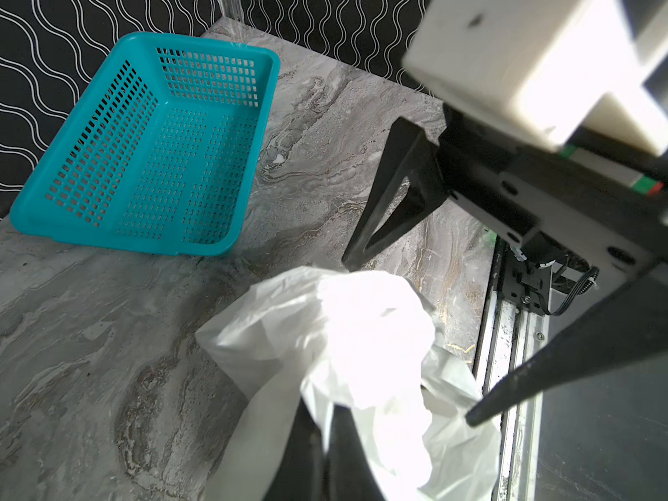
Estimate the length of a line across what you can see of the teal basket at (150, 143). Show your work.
Actual size ≈ 26.9 cm
Edge pixels: (65, 122), (255, 167)
Apparent size = √((255 - 65)² + (167 - 122)²) = 195 px
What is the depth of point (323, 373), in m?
0.09
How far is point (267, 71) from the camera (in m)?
0.48
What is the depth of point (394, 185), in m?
0.16
